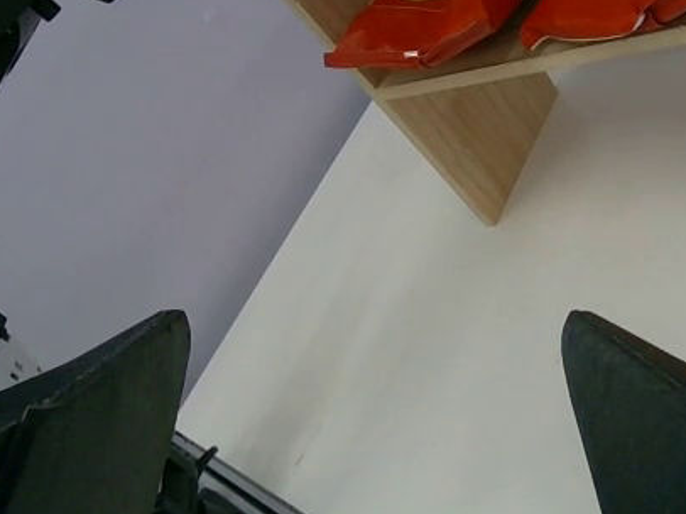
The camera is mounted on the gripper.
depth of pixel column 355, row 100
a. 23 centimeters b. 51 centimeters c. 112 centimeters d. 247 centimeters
c. 112 centimeters
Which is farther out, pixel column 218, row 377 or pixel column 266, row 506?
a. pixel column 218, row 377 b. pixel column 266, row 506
a. pixel column 218, row 377
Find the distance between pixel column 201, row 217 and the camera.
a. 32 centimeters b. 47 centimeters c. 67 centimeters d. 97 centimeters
d. 97 centimeters
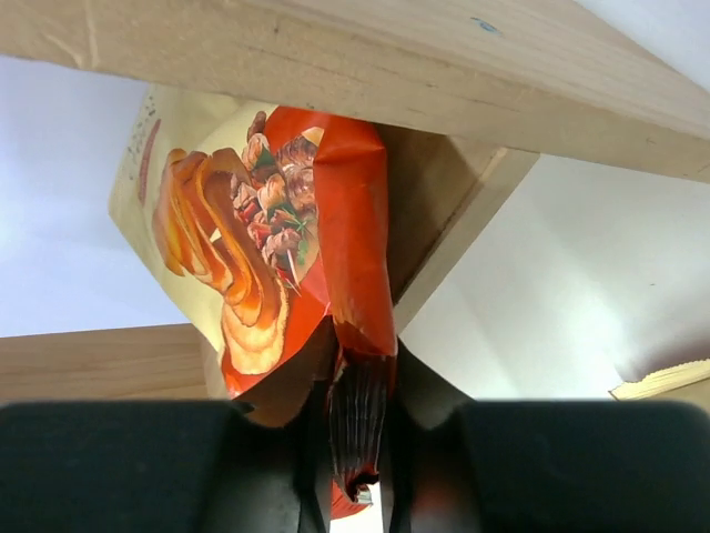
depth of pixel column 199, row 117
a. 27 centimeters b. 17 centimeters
b. 17 centimeters
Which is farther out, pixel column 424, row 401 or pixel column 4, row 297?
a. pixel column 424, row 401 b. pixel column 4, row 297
b. pixel column 4, row 297
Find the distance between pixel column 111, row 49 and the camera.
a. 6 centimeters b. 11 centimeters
a. 6 centimeters
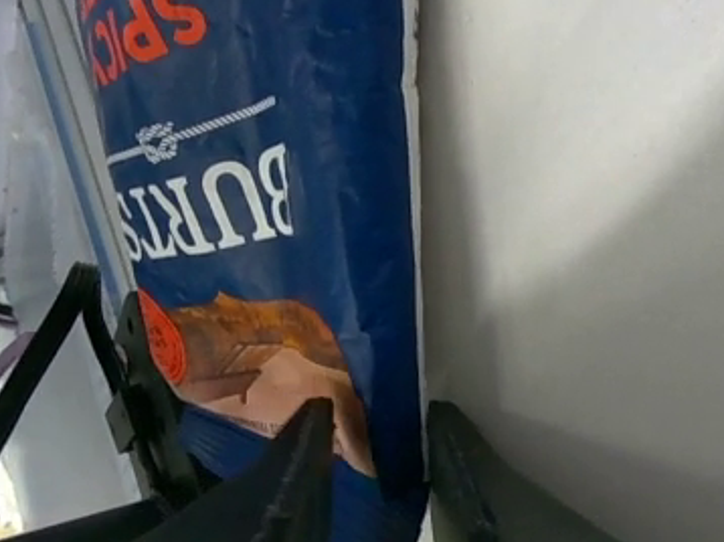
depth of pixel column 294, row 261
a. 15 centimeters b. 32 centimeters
a. 15 centimeters
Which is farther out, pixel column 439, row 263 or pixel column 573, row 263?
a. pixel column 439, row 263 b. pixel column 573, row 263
a. pixel column 439, row 263
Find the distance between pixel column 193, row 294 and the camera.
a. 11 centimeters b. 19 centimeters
b. 19 centimeters
